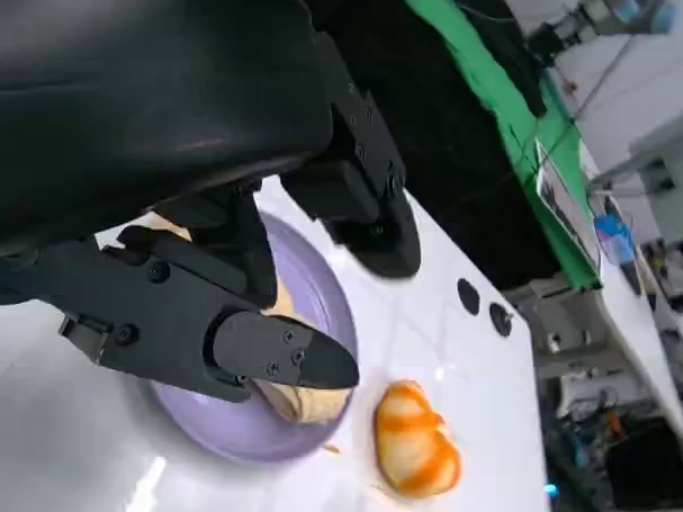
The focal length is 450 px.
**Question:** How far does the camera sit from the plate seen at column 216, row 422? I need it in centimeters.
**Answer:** 29.3 cm.

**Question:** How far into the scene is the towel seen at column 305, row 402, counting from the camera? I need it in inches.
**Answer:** 11.9 in.

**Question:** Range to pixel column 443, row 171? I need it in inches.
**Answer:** 34.7 in.

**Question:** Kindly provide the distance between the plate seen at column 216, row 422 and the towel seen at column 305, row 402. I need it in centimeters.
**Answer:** 6.0 cm.

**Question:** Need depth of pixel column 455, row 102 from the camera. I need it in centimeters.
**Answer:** 80.1 cm.

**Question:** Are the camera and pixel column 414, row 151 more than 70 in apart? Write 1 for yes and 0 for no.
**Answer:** 0

